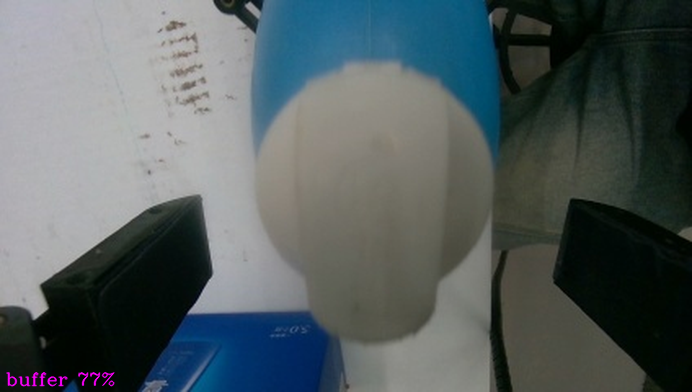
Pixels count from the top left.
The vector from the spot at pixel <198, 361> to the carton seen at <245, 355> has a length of 1.5 in.
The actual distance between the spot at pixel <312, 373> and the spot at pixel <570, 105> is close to 15.0 in.
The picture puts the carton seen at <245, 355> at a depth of 11.3 in.
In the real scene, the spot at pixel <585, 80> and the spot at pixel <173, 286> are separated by 18.0 in, point to point.
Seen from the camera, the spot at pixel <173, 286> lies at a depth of 3.1 in.
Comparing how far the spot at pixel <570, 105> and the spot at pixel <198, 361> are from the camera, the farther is the spot at pixel <570, 105>.
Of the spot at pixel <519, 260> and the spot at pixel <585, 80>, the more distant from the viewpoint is the spot at pixel <519, 260>.
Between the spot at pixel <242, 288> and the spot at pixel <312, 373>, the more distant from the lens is the spot at pixel <242, 288>.
